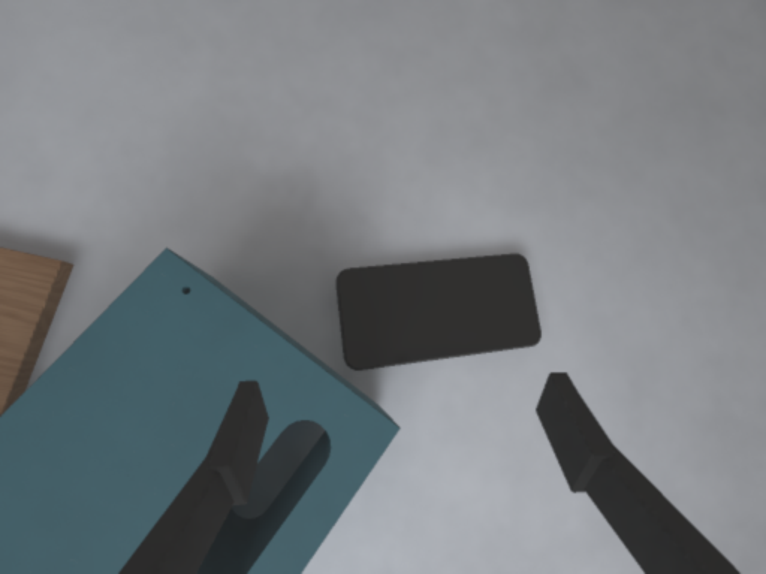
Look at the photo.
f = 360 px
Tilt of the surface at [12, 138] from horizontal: 0°
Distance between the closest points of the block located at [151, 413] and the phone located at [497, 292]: 0.3 inches
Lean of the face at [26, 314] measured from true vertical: 90°
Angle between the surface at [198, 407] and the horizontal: 0°
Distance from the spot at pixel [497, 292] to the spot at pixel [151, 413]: 9.0 inches
